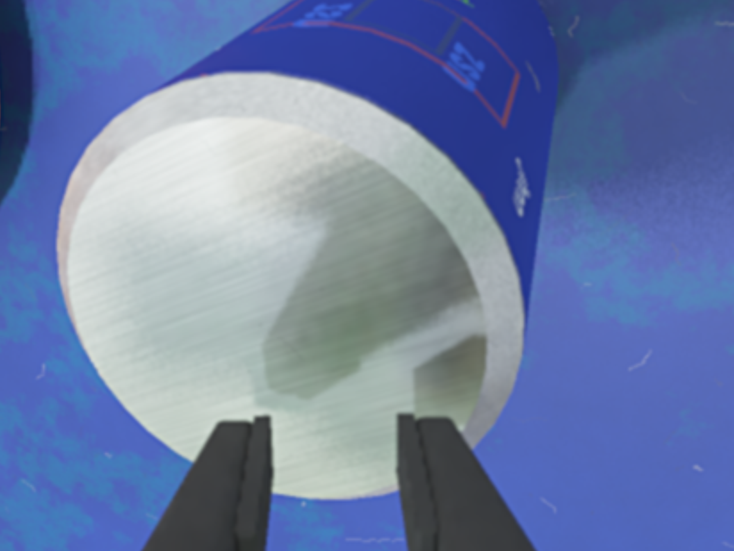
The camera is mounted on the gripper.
Measure how far the can at [326, 220] and the surface at [175, 129] are from each other.
2.1 cm

depth of the surface at [515, 304]
10.3 cm

Does the surface at [601, 106] or the can at [326, 220] sit farther from the camera?
The surface at [601, 106]

Is the surface at [93, 412] nearer the camera than the surface at [175, 129] is? True or false?
False

How far is the surface at [376, 102] from where the picture was taken?
9.6 cm

